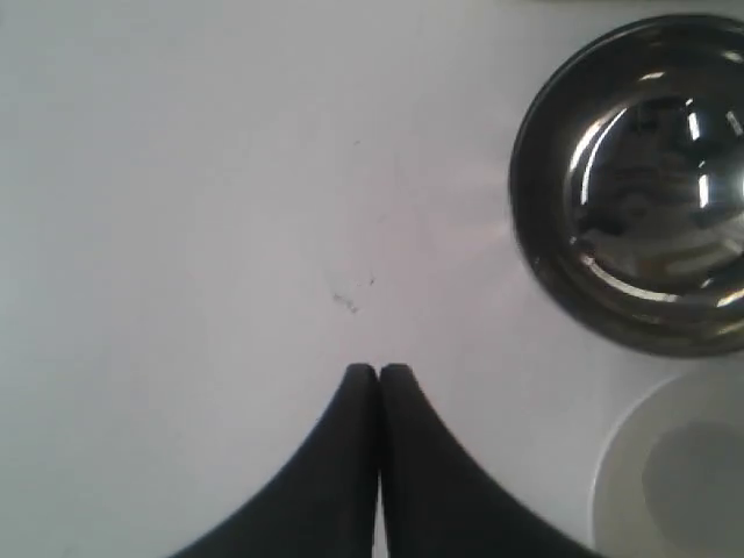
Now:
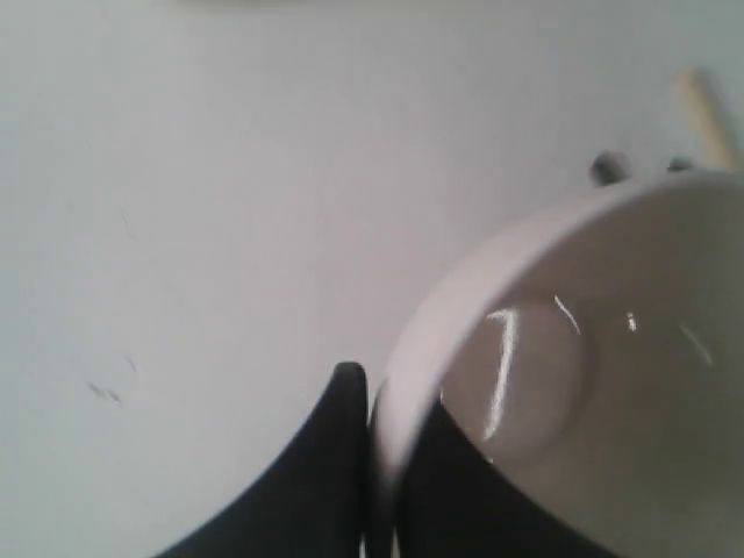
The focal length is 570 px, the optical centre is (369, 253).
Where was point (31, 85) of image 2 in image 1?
[330, 44]
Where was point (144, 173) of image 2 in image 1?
[408, 135]
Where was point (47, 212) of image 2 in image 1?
[321, 156]
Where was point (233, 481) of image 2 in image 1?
hidden
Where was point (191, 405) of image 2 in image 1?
[409, 353]
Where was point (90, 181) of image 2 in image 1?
[361, 136]
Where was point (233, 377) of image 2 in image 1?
[451, 336]
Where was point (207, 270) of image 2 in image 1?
[446, 233]
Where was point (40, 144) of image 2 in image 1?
[327, 97]
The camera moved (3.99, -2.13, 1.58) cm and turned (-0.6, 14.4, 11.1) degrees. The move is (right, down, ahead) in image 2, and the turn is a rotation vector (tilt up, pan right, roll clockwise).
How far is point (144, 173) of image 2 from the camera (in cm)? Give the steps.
In image 1: (408, 135)
Lens distortion: small
Without the rotation = (408, 135) rotated by (0.6, -14.4, -11.1) degrees = (239, 135)
Parallax in x = 239 - 144 = 95 px
Pixels from centre = 239 - 369 = -130 px
Depth = (focal length × move right - pixels from centre × move ahead) / parallax = (570 × 3.99 - (-130) × 1.58) / 95 = (2274.3 - (-205.4)) / 95 = 2479.7 / 95 = 26.1 cm
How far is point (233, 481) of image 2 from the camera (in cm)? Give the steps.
In image 1: hidden, so can't triangulate
Estimated depth ≈ 26.5 cm
